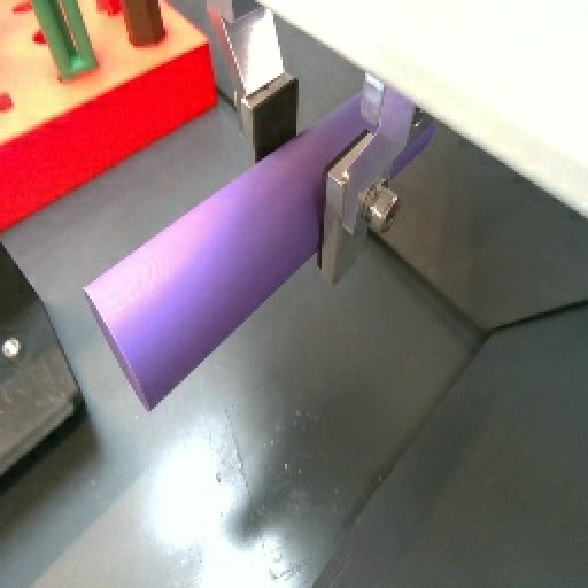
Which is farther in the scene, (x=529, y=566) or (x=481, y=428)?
(x=481, y=428)

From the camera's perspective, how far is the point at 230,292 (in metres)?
0.105

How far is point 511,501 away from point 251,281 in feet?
0.398

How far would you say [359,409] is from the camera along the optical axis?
209 millimetres

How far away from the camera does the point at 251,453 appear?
0.199 m

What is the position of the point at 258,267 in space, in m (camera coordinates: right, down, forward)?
(-0.009, -0.006, 0.111)

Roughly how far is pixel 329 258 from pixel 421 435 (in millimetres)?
106

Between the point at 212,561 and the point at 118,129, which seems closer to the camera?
the point at 212,561

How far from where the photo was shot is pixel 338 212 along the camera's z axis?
111 millimetres

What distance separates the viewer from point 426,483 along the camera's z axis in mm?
166

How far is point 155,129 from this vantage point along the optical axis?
13.02 inches

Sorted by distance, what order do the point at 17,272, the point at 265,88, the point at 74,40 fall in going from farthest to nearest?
the point at 74,40 → the point at 17,272 → the point at 265,88

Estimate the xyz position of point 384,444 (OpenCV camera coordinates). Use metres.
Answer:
(0.054, 0.063, 0.199)

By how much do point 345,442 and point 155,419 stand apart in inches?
4.37

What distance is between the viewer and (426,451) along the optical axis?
17.9 centimetres

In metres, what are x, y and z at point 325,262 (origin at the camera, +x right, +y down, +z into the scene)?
(0.014, -0.009, 0.132)

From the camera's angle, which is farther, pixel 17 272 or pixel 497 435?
pixel 17 272

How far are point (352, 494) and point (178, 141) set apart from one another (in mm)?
275

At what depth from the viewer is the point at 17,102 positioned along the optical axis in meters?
0.282

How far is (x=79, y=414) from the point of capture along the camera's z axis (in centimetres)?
21.2

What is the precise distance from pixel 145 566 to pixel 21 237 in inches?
8.79

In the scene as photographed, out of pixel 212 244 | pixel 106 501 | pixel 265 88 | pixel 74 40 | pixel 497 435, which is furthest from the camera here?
pixel 74 40

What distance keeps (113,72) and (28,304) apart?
0.160m
